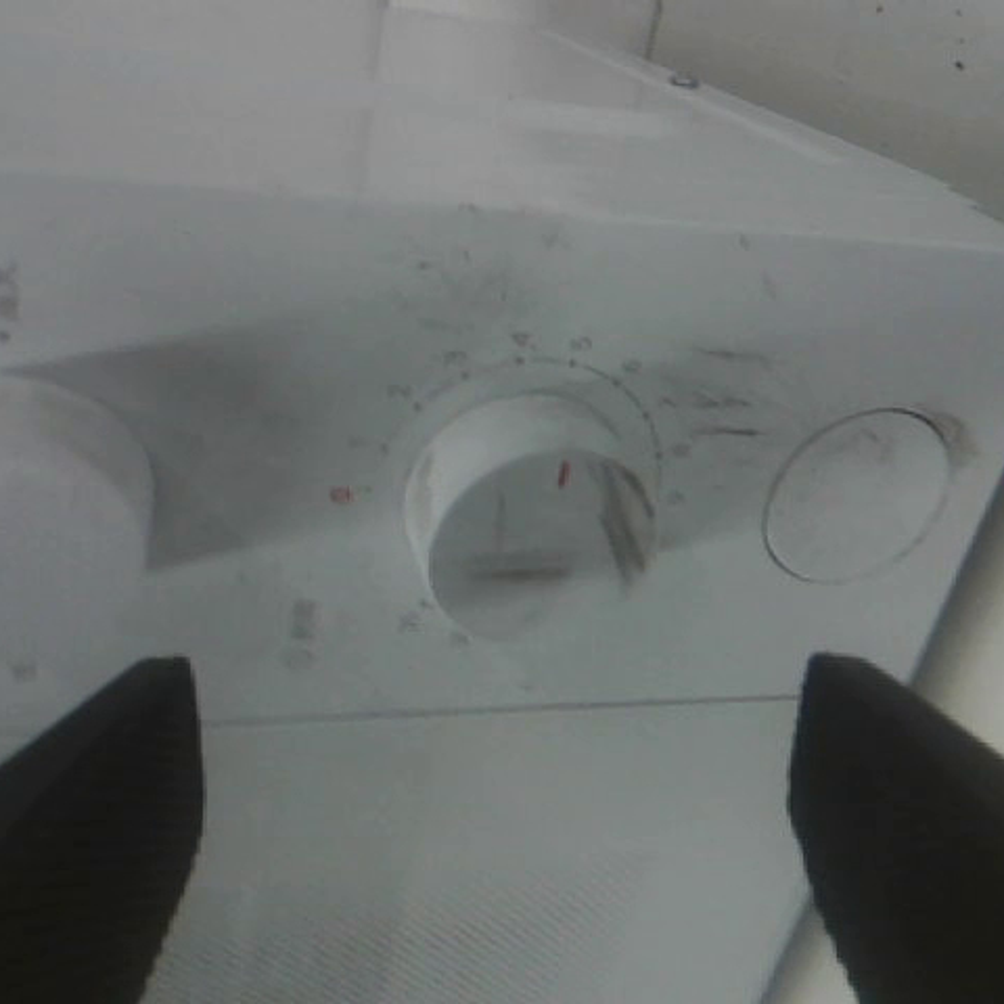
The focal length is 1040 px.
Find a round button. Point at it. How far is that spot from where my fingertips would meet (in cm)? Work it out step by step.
Where the fingertips would meet: at (492, 733), depth ≈ 12.0 cm
Round button: at (860, 490), depth ≈ 18.5 cm
Forward = object depth - fingertip depth = 18.5 - 12.0 = 6.5 cm
Right of the fingertips ≈ 6.5 cm
Down from the fingertips ≈ -2.6 cm
Total distance = √(forward² + right² + down²) = √(6.5² + 6.5² + (-2.6)²) = 9.6 cm
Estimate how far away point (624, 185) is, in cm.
17.0
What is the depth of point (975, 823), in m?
0.08
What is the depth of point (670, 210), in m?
0.16
